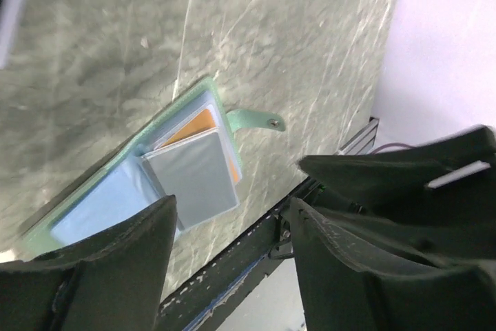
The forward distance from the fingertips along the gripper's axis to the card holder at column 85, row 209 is 0.4 inches.
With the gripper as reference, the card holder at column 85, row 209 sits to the left.
